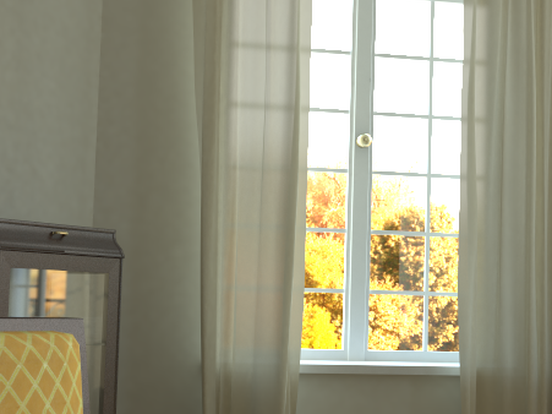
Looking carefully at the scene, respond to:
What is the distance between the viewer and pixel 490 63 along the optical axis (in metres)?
4.89

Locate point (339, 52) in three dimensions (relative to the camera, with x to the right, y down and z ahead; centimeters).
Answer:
(31, -75, 529)

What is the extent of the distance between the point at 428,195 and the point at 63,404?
349 cm

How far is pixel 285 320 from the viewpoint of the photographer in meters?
4.54

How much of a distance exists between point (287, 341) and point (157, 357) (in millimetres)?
600

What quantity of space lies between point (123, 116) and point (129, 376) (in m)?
1.13

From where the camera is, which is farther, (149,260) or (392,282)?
(392,282)

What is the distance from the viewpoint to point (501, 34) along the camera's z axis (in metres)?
4.93

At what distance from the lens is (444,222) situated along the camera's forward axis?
17.4 feet

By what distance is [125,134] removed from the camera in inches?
188

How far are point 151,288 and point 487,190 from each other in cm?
156

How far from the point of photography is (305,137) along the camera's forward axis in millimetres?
4731

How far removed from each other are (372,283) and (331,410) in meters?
0.71

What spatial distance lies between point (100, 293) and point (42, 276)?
29cm

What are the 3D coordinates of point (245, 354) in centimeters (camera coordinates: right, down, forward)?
(-13, 63, 462)

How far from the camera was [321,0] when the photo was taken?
5299 mm

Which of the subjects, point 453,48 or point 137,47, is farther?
point 453,48

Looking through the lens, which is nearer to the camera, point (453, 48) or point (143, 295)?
point (143, 295)

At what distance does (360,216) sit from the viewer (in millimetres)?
5211

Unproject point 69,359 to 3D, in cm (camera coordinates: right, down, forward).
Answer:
(-39, 29, 207)

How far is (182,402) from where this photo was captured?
15.5 feet
